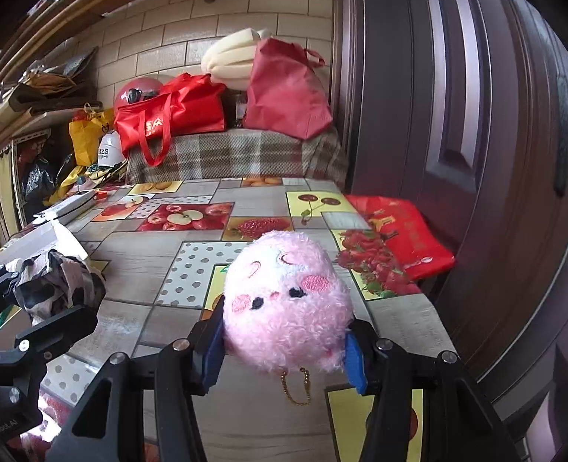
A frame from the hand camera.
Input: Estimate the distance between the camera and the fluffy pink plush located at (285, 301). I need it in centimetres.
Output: 8.4 centimeters.
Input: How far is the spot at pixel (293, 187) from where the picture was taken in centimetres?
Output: 51.7 centimeters.
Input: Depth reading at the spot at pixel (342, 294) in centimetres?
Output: 8.9 centimeters.
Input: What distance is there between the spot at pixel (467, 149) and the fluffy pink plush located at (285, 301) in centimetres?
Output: 55.0 centimeters.
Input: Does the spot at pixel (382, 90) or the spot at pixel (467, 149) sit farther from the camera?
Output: The spot at pixel (382, 90).
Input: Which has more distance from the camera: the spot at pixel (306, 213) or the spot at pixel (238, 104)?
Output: The spot at pixel (238, 104).
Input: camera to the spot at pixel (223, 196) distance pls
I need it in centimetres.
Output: 46.8 centimeters.
